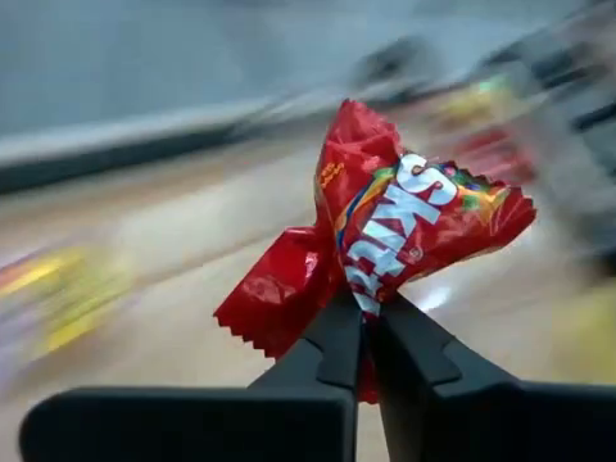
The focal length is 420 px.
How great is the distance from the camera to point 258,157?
429mm

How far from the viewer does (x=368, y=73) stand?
60.8 cm

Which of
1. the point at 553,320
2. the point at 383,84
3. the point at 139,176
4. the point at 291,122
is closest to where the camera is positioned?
the point at 139,176

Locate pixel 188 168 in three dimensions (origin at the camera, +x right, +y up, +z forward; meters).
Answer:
(-0.108, 0.056, 0.381)

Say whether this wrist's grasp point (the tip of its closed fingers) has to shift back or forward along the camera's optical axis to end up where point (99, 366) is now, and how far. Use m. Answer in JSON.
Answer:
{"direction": "forward", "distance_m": 0.165}

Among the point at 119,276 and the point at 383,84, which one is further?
the point at 383,84

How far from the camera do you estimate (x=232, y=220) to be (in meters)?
0.377

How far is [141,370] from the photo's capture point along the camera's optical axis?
28.4cm

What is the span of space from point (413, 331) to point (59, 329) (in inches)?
10.08

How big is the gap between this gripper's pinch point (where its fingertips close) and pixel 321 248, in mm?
20

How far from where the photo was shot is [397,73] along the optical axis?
0.598 meters

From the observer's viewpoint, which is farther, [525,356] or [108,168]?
[525,356]

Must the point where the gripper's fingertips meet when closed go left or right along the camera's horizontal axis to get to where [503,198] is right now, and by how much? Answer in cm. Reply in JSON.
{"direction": "right", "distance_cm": 3.3}

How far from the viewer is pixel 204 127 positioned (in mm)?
397

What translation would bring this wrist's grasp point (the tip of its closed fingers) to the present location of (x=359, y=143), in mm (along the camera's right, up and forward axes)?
(-1, 44, 7)

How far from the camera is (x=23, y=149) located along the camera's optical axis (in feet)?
1.028

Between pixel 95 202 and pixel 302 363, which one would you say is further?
pixel 95 202

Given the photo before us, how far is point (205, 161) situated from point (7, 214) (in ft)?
0.525

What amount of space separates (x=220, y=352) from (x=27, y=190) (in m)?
0.181

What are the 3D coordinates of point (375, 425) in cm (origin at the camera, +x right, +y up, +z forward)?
(5.6, -16.2, 34.2)

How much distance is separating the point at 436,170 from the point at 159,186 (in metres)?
0.300

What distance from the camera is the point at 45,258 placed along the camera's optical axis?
0.285 meters

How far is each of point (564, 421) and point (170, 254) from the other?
12.87 inches

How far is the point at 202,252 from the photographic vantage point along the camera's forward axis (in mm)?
349

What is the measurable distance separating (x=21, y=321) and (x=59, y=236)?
0.224ft

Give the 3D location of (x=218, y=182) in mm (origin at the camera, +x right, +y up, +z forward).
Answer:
(-82, 45, 390)

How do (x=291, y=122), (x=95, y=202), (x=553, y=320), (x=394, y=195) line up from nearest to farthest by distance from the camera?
1. (x=394, y=195)
2. (x=95, y=202)
3. (x=291, y=122)
4. (x=553, y=320)
